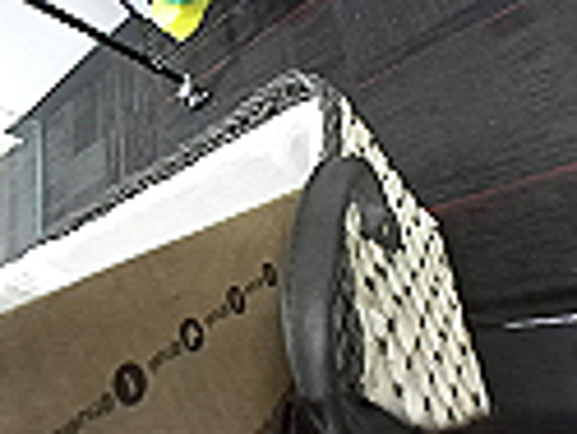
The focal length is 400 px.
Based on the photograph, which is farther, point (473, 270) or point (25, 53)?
point (25, 53)

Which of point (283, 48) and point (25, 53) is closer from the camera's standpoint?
point (283, 48)

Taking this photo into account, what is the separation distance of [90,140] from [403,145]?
4.203 feet

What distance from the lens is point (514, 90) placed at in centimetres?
76.9

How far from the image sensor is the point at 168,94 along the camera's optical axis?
1.343 metres

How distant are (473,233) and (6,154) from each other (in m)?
2.281

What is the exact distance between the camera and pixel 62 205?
1.651 meters

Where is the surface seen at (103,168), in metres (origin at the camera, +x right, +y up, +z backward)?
(-0.714, 0.188, -1.507)

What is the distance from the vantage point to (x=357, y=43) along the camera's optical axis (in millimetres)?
968

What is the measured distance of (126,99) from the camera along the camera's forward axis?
4.850 feet

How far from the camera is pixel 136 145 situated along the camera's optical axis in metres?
1.408

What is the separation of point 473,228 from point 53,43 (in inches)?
60.63

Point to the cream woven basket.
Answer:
[413, 311]

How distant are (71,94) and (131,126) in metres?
0.509

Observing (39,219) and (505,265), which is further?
(39,219)

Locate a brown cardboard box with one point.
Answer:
(145, 348)

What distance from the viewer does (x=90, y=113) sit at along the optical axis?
161.5 centimetres

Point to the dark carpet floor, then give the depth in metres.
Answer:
(528, 103), 0.754 metres

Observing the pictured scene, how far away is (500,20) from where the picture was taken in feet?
2.614

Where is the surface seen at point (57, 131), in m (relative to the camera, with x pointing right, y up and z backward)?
(-1.049, 0.389, -1.755)
